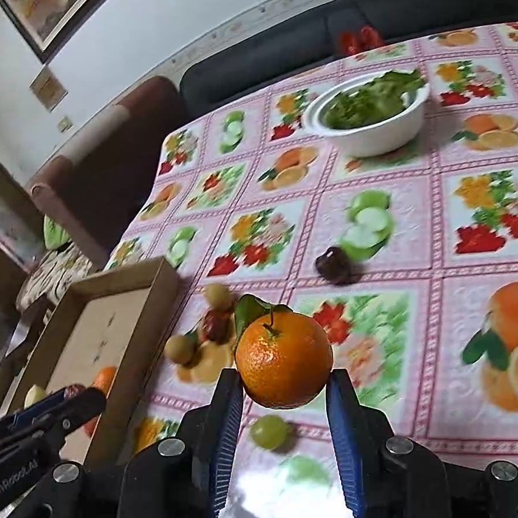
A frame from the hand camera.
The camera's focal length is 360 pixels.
So which one is bigger in real life, the small orange at (x=283, y=355) or the green grape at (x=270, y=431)? The small orange.
The small orange at (x=283, y=355) doesn't move, so does the green grape have to travel farther from the camera or closer to the camera to get to it? Closer.
